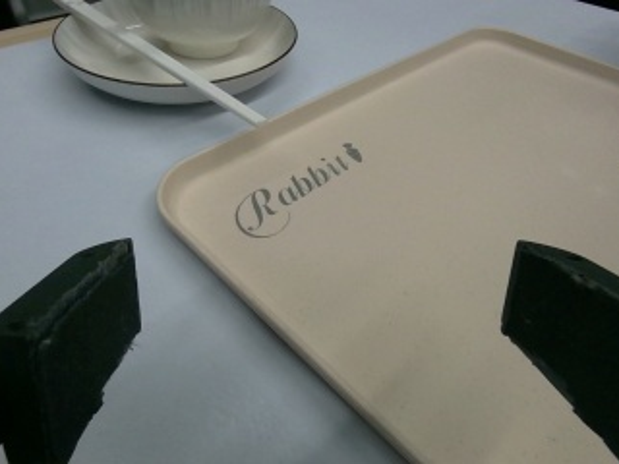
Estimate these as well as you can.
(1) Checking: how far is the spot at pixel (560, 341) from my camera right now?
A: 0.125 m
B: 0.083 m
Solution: B
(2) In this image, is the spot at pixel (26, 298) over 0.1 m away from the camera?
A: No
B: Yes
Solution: A
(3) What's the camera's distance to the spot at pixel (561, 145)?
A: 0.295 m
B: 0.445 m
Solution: A
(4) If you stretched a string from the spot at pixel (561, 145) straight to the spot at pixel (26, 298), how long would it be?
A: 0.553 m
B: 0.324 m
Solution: B
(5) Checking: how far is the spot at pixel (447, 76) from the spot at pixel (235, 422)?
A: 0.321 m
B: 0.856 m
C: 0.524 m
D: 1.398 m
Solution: A
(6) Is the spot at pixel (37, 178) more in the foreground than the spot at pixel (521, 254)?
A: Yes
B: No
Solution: B
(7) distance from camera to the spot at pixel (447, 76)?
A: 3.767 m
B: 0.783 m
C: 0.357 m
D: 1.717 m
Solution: C
